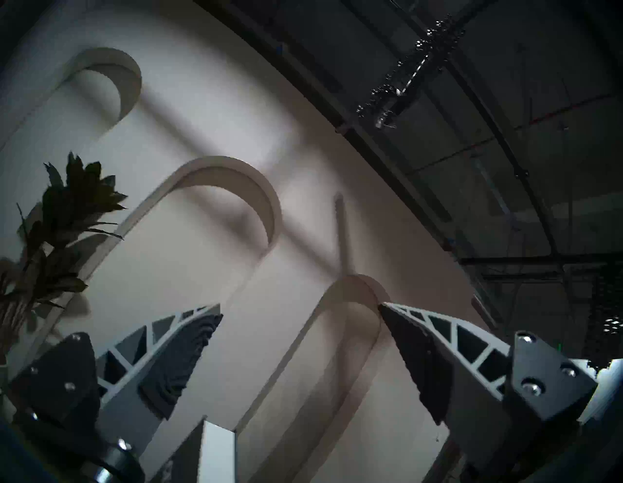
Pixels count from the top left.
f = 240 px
Tell me how far into the scene the surface at (284, 240) sits, measured from the camera.
A) 0.25 m
B) 1.64 m
C) 0.88 m
D) 0.47 m

B

From the camera, how far is the surface at (496, 322)?
A) 0.68 m
B) 6.08 m
C) 2.92 m
D) 1.41 m

C

Can you tell how far the surface at (489, 129) is from the camera?
A) 2.74 m
B) 0.70 m
C) 5.44 m
D) 1.38 m

A

Please report the distance between the lens and the surface at (298, 350).
A) 1.78 m
B) 3.77 m

A

Guess how far the surface at (381, 13) is from the lens.
A) 9.04 m
B) 3.71 m
C) 2.38 m
D) 5.79 m

C

If you stretched a string from the surface at (298, 350) straight to the surface at (489, 129), how long would it be?
A) 1.17 m
B) 2.04 m
C) 3.54 m

C

Compute the depth of the surface at (450, 144) in camera coordinates.
A) 3.23 m
B) 5.91 m

A

I want to know how far the surface at (403, 287) is from the camera.
A) 1.03 m
B) 2.05 m
C) 4.06 m

B

